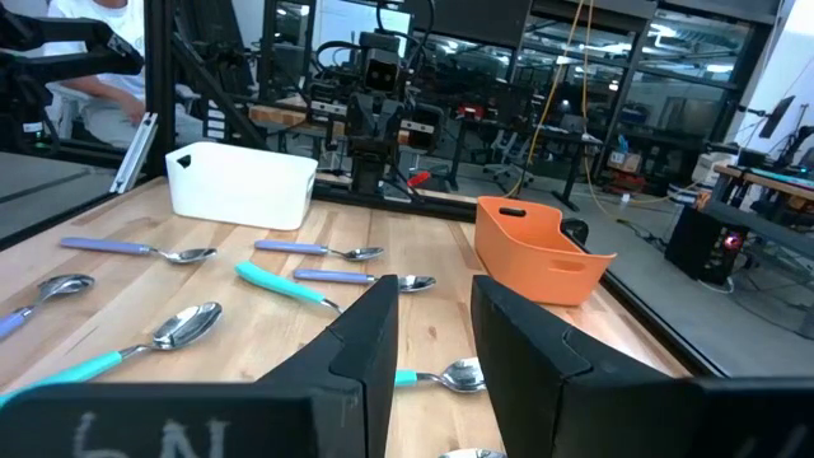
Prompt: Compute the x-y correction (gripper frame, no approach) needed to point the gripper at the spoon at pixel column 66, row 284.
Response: Move the gripper 30.4 cm to the left and 11.8 cm down.

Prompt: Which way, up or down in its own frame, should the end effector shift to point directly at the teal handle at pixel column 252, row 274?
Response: Move down.

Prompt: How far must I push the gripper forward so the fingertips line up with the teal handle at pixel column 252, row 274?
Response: About 27.2 cm along the axis.

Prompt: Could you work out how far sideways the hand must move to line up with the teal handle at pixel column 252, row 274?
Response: Roughly 16.2 cm to the left.

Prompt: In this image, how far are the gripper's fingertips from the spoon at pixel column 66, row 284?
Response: 39.3 cm, roughly.

